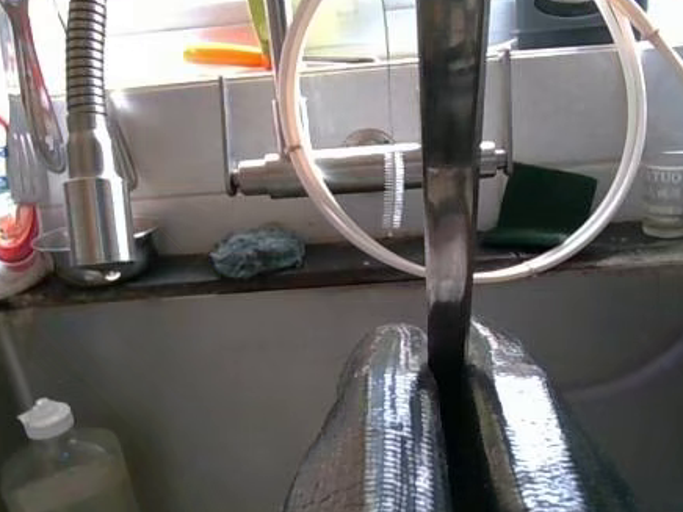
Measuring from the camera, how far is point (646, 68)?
0.434 m

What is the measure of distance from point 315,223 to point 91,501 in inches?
9.92

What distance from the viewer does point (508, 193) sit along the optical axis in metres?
0.458

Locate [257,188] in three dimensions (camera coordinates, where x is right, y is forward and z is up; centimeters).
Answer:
(-5.5, 42.9, 4.4)

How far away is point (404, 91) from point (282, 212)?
12.4cm

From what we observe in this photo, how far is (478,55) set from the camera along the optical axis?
0.068 metres

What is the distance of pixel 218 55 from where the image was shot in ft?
1.624

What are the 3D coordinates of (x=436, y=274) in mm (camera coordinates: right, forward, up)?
(12, 76, -2)

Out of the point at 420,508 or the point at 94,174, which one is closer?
the point at 420,508

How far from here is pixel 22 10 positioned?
44.4cm

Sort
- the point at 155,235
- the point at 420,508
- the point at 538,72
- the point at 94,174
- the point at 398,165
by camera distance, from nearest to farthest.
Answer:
the point at 420,508 → the point at 94,174 → the point at 398,165 → the point at 538,72 → the point at 155,235

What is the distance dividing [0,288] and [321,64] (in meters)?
0.275

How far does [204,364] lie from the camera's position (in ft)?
1.506

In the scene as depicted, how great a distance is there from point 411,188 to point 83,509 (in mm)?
318

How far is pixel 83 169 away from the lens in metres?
0.248

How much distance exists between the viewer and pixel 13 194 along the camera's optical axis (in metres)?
0.468

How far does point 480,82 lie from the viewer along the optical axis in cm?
7.0

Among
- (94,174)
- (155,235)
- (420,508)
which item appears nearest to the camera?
(420,508)

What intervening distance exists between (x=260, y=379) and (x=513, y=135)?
255 mm

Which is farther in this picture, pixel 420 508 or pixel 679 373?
pixel 679 373

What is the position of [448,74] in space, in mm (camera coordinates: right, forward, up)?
(12, 69, 20)

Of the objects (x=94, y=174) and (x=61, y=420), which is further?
(x=61, y=420)

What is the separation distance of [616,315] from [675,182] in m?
0.099
